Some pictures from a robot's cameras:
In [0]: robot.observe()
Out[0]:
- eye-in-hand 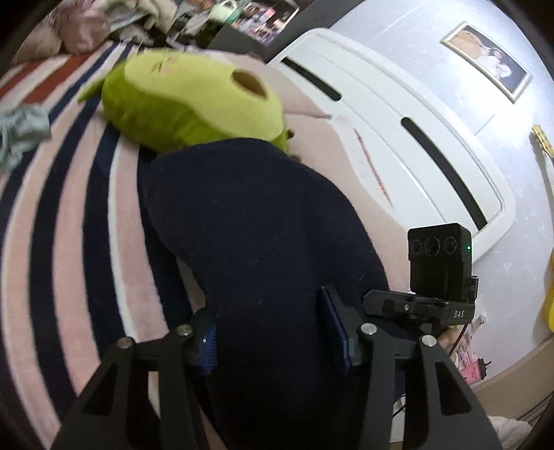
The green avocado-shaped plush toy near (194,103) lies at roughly 23.3 cm from the camera.
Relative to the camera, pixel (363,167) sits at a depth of 71.8 cm.
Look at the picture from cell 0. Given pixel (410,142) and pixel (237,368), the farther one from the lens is pixel (410,142).
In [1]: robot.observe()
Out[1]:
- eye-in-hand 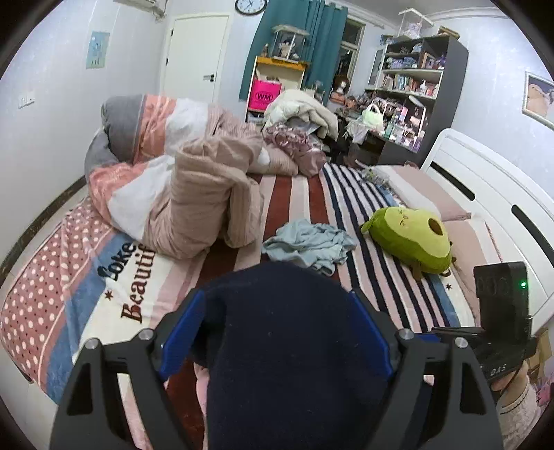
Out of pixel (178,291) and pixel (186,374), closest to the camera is pixel (186,374).
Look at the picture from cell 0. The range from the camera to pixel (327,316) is 10.0 cm.
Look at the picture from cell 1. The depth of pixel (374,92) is 209.3 cm.
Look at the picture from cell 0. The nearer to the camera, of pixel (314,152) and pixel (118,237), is pixel (118,237).
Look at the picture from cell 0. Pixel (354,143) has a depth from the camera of 74.3 cm.
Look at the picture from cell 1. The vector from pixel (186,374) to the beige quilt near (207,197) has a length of 32.9 cm.
